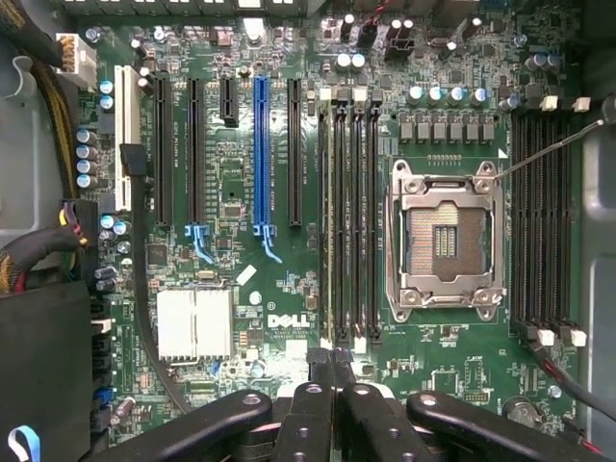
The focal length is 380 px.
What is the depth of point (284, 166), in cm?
23.9
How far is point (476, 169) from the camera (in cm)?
24.2
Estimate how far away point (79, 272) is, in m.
0.215
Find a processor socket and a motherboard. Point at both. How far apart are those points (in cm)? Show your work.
Processor socket: pixel (444, 220), depth ≈ 23.9 cm
Motherboard: pixel (332, 207), depth ≈ 23.9 cm
Offset across the image ≈ 7.1 cm
Depth offset = 23.9 − 23.9 = 0.0 cm
Distance = √(offset across the image² + depth offset²) = √(7.1² + 0.0²) = 7.1 cm
